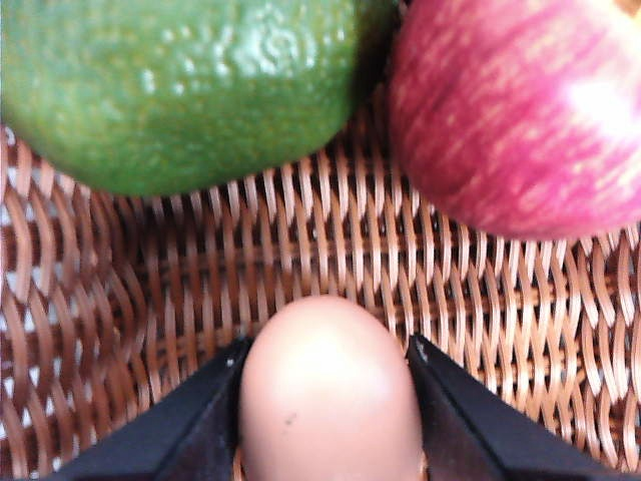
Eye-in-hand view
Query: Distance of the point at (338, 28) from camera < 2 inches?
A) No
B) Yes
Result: A
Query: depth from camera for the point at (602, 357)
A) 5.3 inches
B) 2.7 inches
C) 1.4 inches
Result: A
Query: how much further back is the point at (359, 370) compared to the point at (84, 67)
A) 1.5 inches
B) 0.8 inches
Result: B
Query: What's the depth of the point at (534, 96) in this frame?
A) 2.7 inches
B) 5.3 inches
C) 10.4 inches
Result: A
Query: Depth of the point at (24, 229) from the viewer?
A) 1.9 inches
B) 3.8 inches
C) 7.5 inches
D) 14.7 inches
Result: B
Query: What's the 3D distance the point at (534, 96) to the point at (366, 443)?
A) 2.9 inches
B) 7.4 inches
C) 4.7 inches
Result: A
